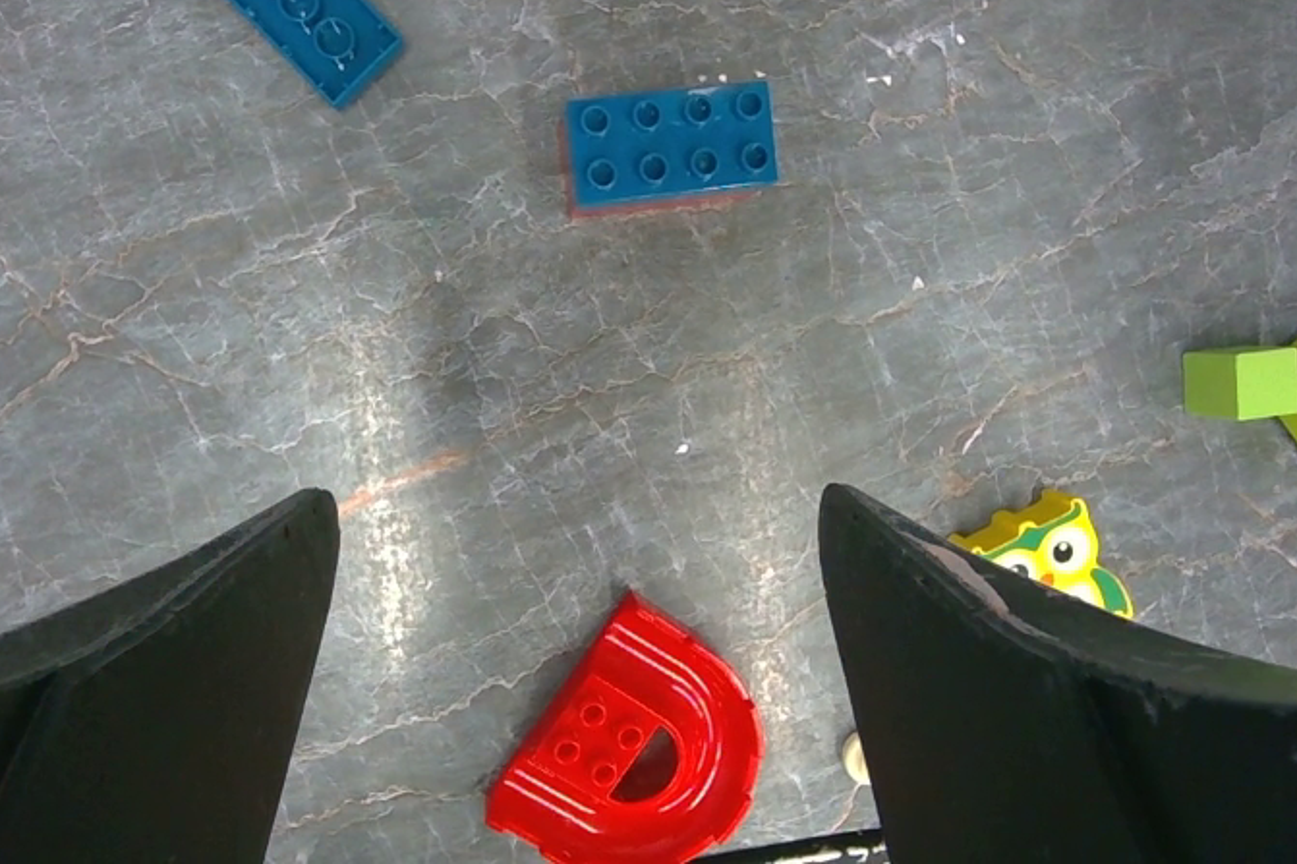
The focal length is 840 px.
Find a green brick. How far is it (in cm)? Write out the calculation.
Pixel: (1239, 379)
Edge pixels: (1241, 348), (1243, 419)
Size in the image = √((1243 − 1241)² + (419 − 348)²) = 71 px
Real size ≈ 2.6 cm
Depth = focal length × real size / size in the image = 840 × 2.6 / 71 = 30.8 cm
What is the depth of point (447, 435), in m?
0.296
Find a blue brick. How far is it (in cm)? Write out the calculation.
Pixel: (665, 147)
Edge pixels: (567, 157), (773, 137)
Size in the image = √((773 − 567)² + (157 − 137)²) = 207 px
Real size ≈ 6.4 cm
Depth = focal length × real size / size in the image = 840 × 6.4 / 207 = 26.0 cm
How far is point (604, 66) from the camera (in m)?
0.290
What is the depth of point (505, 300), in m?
0.294
